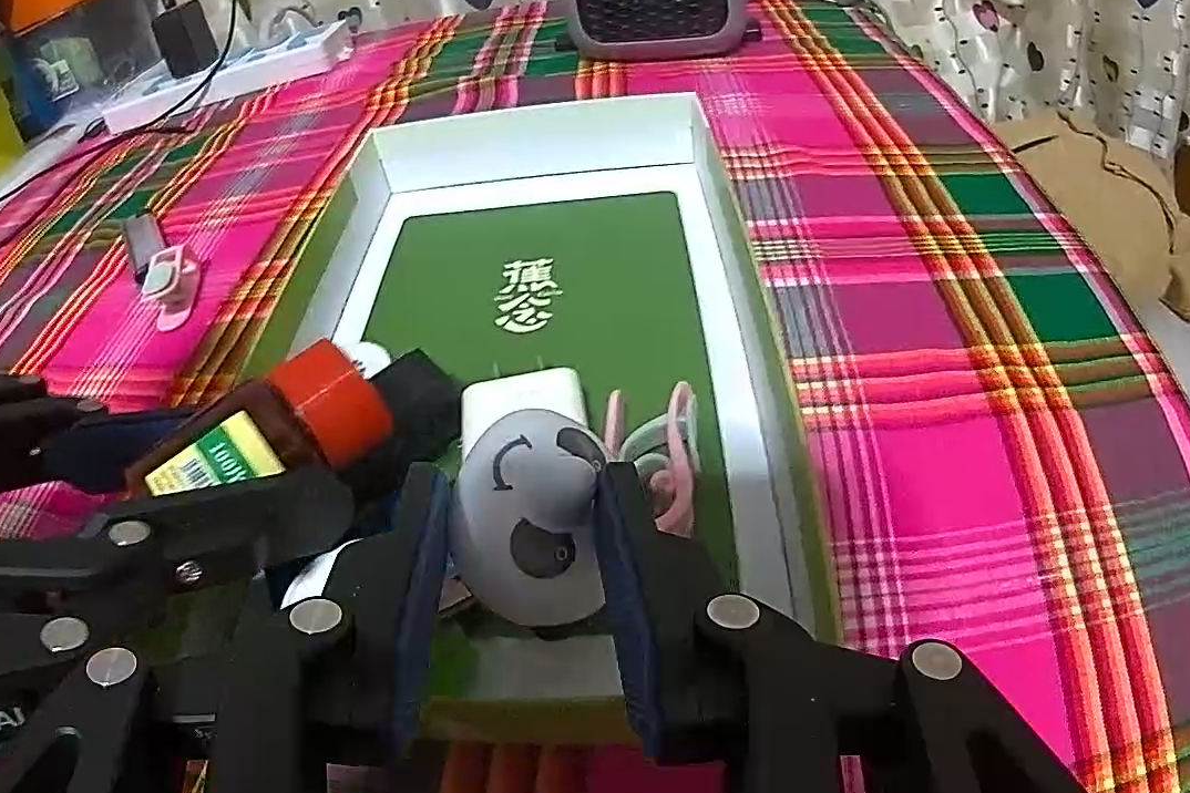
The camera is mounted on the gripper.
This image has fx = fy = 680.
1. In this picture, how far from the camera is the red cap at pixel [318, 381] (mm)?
138mm
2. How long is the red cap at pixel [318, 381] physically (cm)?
2.6cm
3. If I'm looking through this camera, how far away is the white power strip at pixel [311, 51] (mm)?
521mm
